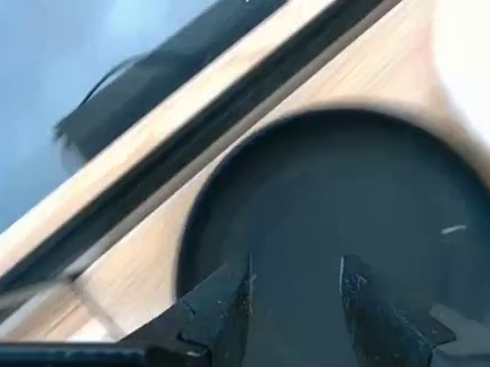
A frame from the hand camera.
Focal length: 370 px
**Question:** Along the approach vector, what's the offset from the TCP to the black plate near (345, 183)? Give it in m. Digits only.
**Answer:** 0.12

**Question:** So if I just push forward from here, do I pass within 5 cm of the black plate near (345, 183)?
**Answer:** yes

